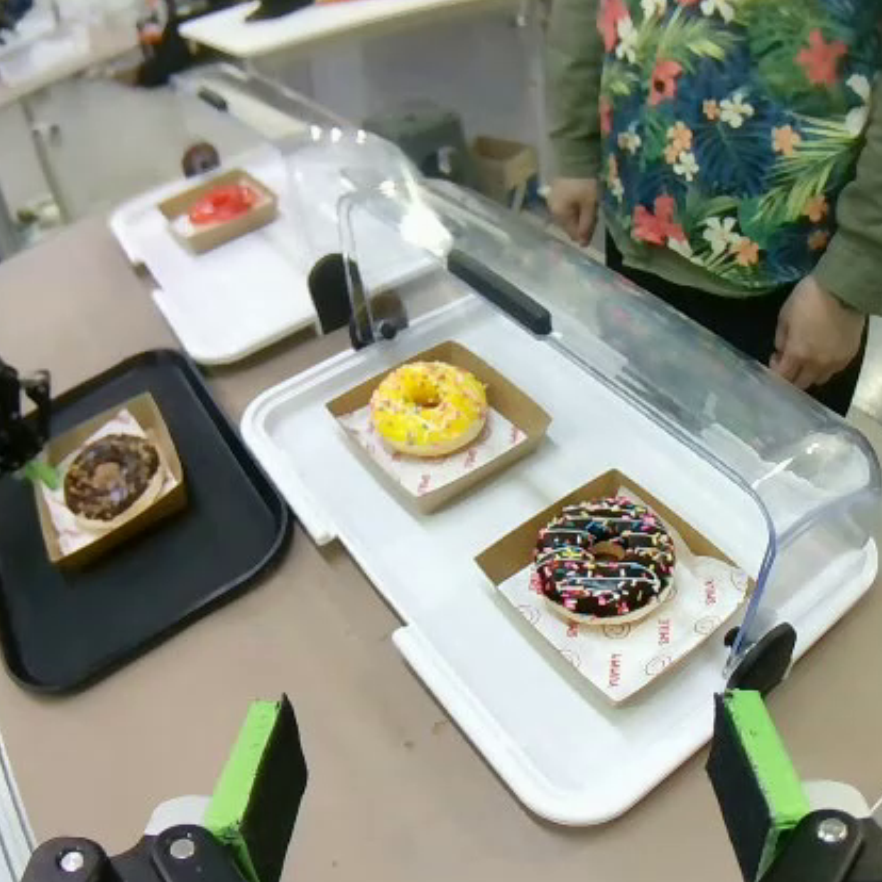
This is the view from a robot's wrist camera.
Question: If this image were projected onto a thin screen and watched from in front of the screen, would the chocolate donut located at (111, 474) appear to the right or left of the yellow donut located at (429, 410)?
Answer: left

Question: A curtain drawn across the picture starting from the left side would cover which first, the chocolate donut located at (111, 474) or the yellow donut located at (429, 410)?
Answer: the chocolate donut

